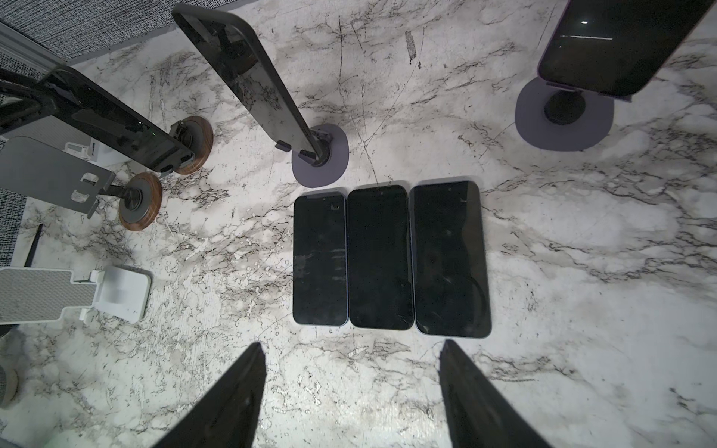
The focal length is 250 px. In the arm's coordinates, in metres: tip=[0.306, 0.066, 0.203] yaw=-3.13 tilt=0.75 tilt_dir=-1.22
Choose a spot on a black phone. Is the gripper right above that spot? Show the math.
Black phone: pixel (376, 207)
Going straight down, the gripper lands at: (397, 306)
Offset right in the image: about -0.019 m
Offset up in the image: about 0.101 m
Image right, in the arm's axes = (cos(yaw), sin(yaw)) = (cos(-3.13), sin(-3.13)) = (-1.000, -0.012)
Image up, in the arm's axes = (-sin(yaw), cos(yaw)) = (0.012, -1.000)
Move = offset right * image right + offset up * image up = -0.019 * (-1.000, -0.012) + 0.101 * (0.012, -1.000) = (0.020, -0.101) m
Goal = tip + move = (0.306, 0.066) + (0.020, -0.101) = (0.326, -0.035) m
Distance to move = sqrt(0.020^2 + (-0.101)^2) = 0.103 m
Lined up (within 0.02 m)? 0.103 >= 0.02, so no
